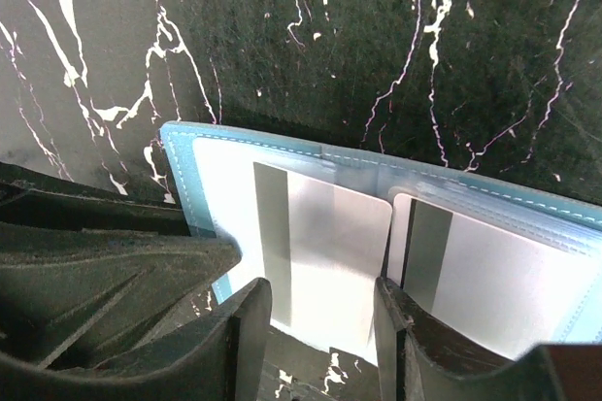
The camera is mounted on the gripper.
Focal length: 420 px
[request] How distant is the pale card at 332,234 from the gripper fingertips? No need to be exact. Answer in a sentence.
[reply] From the end effector fingertips to the pale card at 332,234 it is 2 cm.
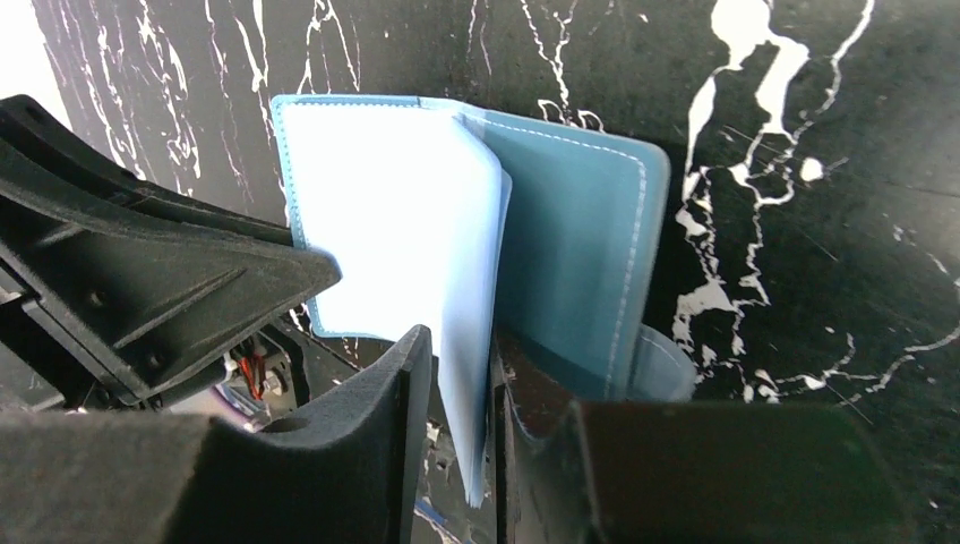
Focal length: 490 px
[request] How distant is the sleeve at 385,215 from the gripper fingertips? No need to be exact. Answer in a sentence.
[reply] From the end effector fingertips to the sleeve at 385,215 it is 5 cm.
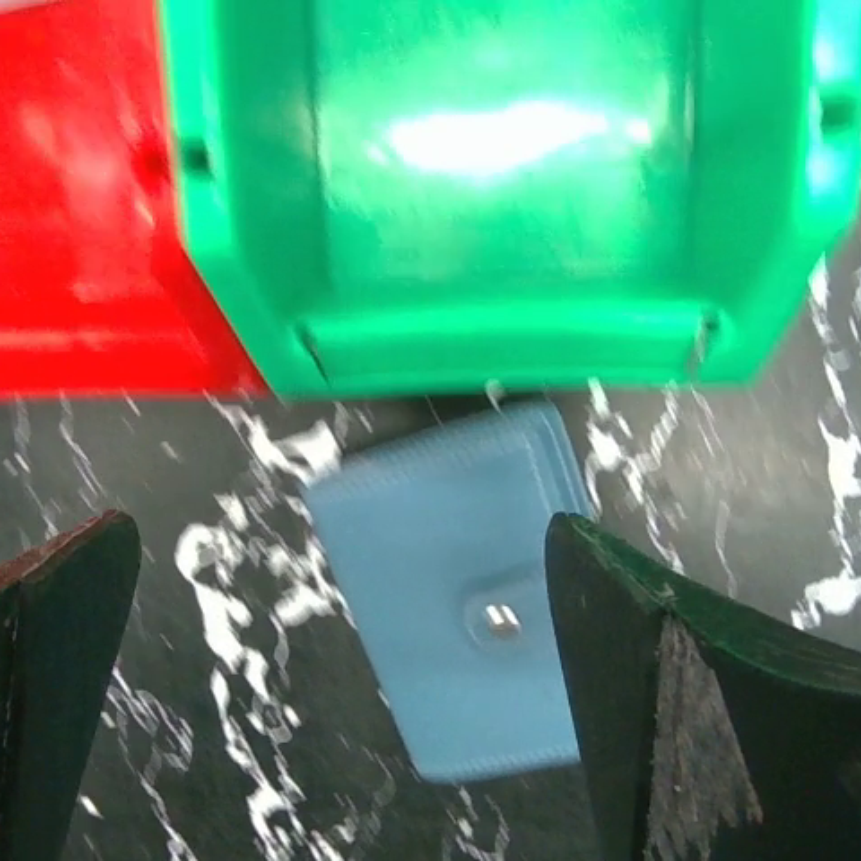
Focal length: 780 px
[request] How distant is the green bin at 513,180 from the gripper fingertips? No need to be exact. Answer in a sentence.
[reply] From the end effector fingertips to the green bin at 513,180 it is 12 cm.
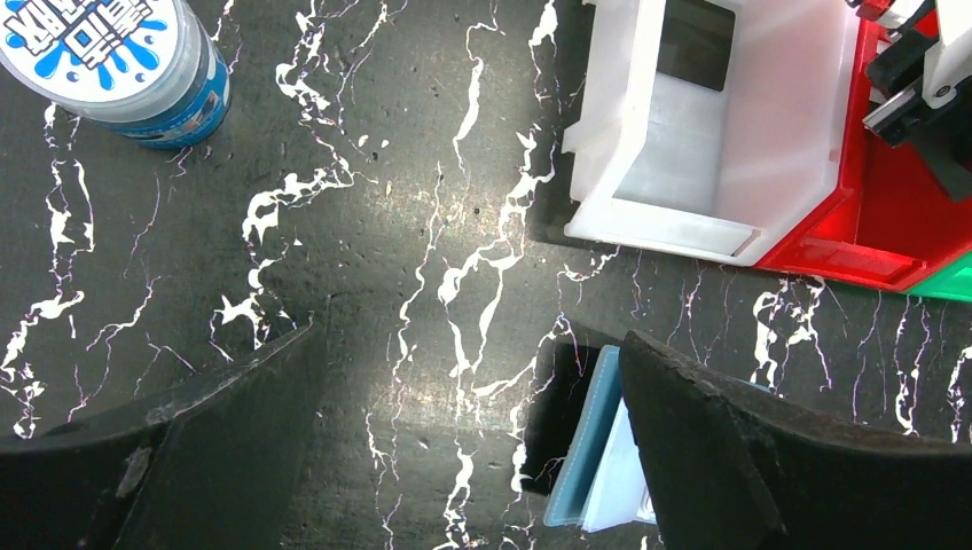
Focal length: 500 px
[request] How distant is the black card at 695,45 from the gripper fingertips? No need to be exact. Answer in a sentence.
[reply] From the end effector fingertips to the black card at 695,45 it is 27 cm.
